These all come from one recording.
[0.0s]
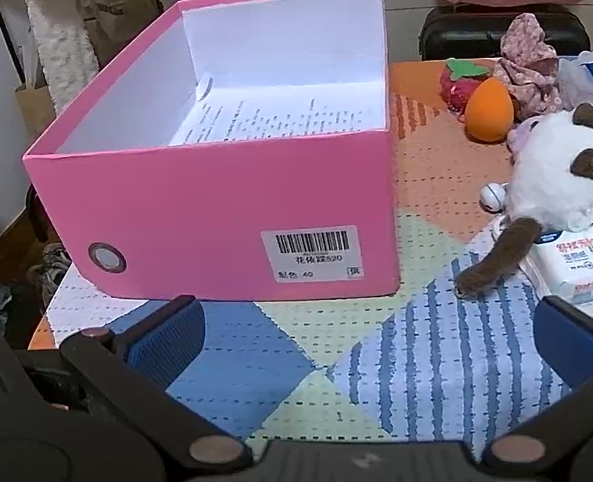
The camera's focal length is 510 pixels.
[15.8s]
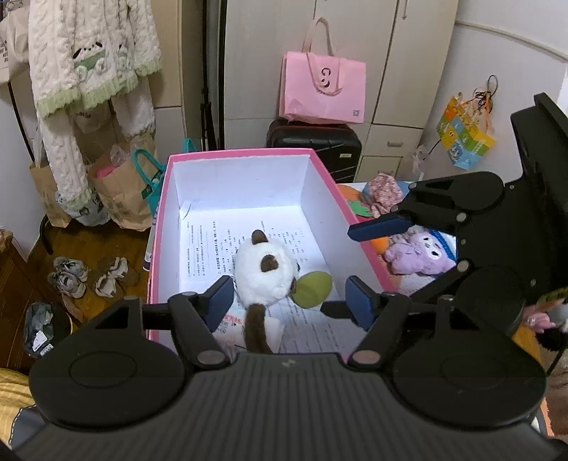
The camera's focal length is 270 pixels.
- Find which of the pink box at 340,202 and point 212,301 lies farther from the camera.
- The pink box at 340,202
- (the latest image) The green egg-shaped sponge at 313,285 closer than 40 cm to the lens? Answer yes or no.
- Yes
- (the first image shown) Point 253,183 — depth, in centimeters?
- 24.6 cm
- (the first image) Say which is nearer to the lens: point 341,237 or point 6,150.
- Point 341,237
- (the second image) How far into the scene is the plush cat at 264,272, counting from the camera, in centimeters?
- 26.9 cm
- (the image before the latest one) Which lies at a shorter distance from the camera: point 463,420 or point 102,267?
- Point 463,420
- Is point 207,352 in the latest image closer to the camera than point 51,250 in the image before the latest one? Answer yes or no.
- Yes
